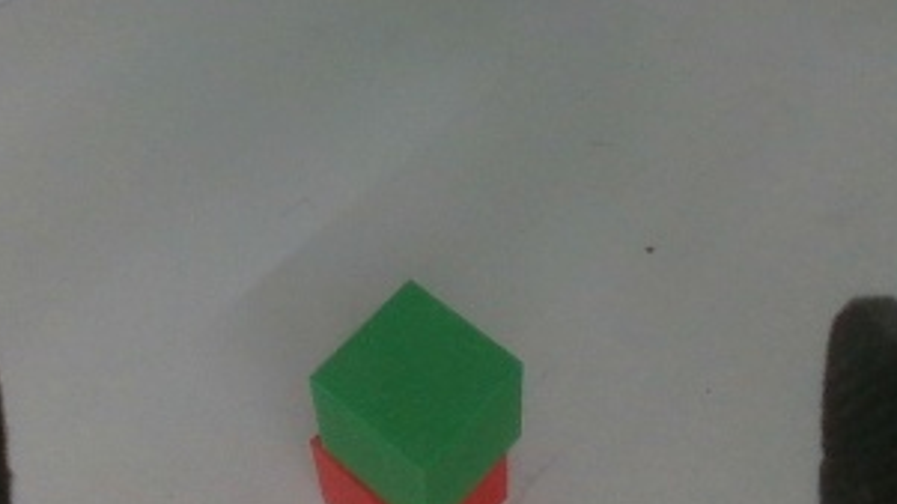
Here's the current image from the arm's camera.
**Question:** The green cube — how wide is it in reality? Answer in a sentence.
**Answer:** To grasp the green cube, the gripper must open about 65 mm.

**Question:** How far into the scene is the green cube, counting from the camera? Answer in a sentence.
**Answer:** From the viewpoint of this photo, the green cube is 423 mm away.

